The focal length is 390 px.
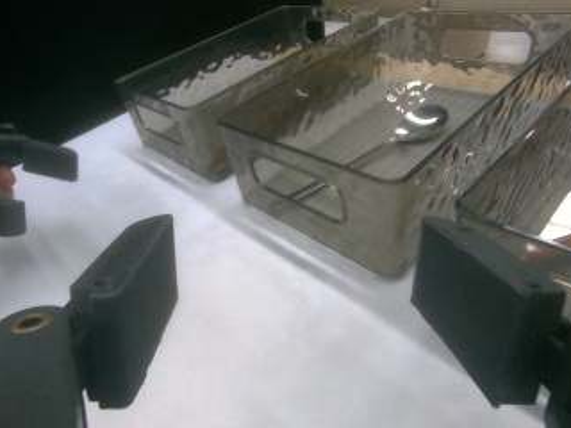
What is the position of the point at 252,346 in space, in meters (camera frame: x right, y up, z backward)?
(-0.019, -0.076, -0.222)

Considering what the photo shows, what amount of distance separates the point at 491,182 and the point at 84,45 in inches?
22.41

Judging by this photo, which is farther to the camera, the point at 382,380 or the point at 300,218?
the point at 300,218

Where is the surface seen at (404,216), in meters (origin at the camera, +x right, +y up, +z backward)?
(0.062, -0.001, -0.210)

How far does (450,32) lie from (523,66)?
74mm

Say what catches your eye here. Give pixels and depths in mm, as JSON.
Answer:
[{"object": "spoon", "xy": [407, 125], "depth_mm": 345}]

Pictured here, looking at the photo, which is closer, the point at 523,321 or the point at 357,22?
the point at 523,321

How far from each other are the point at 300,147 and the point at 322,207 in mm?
108

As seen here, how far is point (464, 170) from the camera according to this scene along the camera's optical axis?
0.246 m

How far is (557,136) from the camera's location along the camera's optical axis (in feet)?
0.834

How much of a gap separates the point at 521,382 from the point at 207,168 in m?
0.307

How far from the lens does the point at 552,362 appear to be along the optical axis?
7.0 centimetres

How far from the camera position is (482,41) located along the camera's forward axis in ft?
1.223

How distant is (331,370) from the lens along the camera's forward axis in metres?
0.204

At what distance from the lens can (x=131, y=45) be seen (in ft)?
1.891

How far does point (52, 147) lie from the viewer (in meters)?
0.275

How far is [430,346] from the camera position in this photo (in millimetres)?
207
